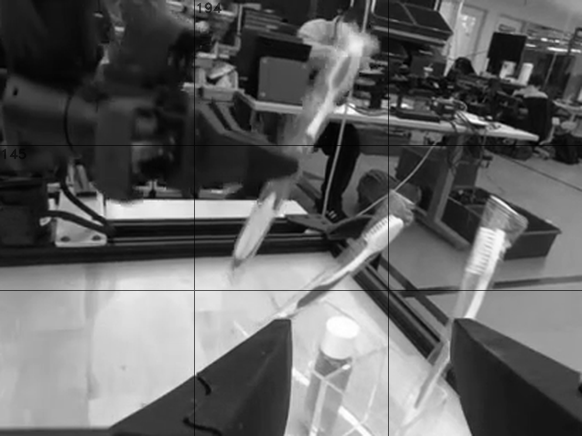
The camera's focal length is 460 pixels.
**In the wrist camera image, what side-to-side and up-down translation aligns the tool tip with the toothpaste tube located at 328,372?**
left 1.0cm; down 13.0cm

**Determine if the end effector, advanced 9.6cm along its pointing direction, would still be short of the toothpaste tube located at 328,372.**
yes

